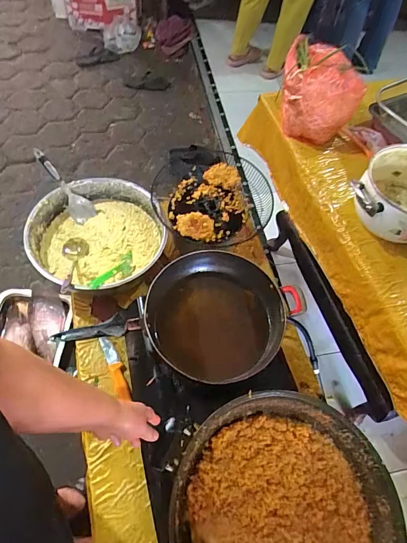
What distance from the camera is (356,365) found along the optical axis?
3.452ft

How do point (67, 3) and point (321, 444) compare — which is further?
point (67, 3)

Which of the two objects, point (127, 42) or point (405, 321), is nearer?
point (405, 321)

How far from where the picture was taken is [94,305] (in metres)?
1.00

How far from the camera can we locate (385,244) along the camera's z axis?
0.73 m

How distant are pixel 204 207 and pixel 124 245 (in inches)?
10.41

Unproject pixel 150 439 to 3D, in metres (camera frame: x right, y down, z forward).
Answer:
(-0.086, 0.270, 0.560)

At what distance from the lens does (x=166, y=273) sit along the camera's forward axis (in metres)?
0.85

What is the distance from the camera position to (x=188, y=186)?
1064 mm

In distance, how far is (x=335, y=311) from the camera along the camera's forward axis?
41.50 inches

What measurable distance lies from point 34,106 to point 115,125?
1.733ft

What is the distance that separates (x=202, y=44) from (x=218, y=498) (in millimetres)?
2346

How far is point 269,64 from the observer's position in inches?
80.44

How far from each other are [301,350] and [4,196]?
4.689 feet

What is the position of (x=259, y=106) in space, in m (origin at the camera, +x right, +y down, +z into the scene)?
(0.154, -0.451, 0.951)

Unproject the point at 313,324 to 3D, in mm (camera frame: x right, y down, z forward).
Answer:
(423, 204, 1335)

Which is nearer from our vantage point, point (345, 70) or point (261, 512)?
point (261, 512)

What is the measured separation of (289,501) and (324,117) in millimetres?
811

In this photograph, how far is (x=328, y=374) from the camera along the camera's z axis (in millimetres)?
1253

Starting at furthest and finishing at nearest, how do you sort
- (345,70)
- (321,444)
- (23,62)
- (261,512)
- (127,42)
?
(127,42), (23,62), (345,70), (321,444), (261,512)

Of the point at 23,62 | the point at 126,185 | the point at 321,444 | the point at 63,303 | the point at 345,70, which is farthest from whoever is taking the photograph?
the point at 23,62

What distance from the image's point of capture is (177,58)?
7.559 feet

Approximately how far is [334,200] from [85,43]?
2263 mm
